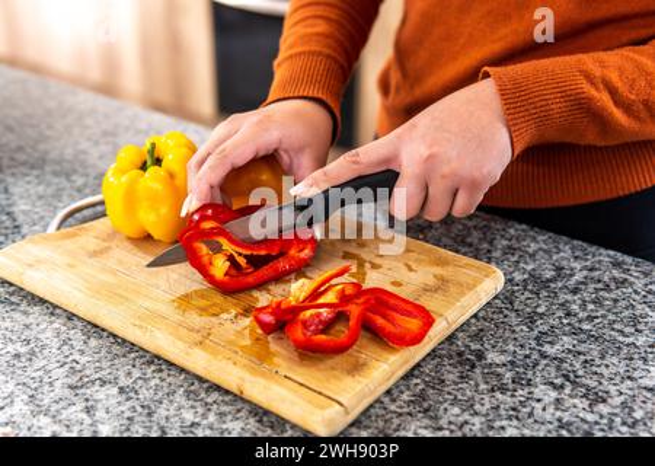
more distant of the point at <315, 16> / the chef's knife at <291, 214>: the point at <315, 16>
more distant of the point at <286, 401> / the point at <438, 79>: the point at <438, 79>
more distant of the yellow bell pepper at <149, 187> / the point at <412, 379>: the yellow bell pepper at <149, 187>
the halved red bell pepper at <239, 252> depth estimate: 90.8 cm
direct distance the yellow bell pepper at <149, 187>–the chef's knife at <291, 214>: 13.3 cm
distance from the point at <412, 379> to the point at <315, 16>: 41.2 cm
